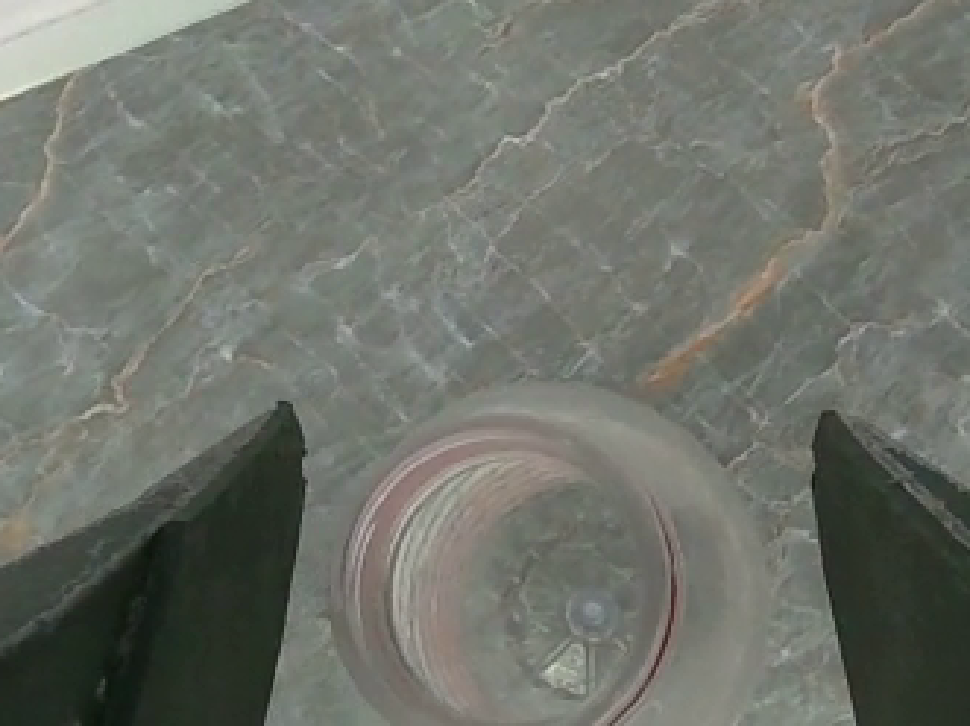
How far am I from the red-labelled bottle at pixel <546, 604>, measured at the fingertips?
17.8 cm
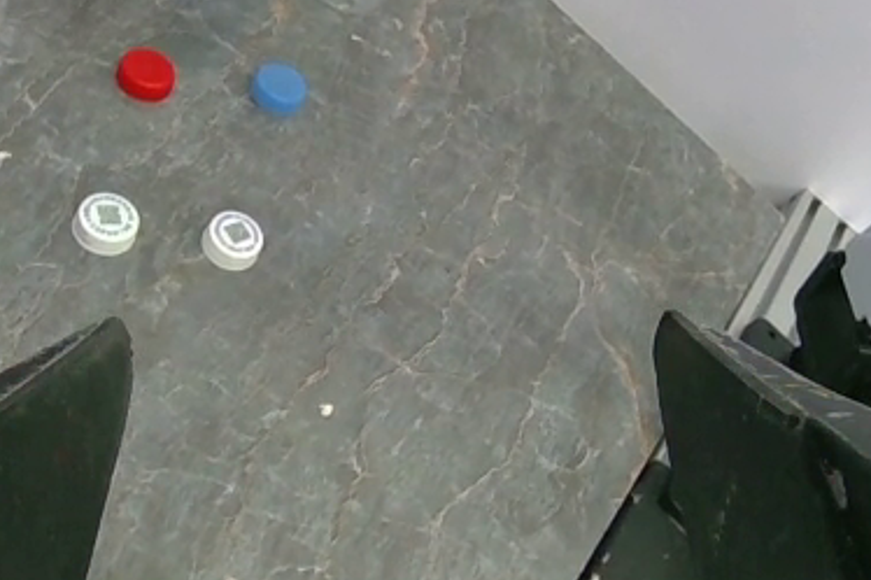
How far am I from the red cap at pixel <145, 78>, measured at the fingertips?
40.1 cm
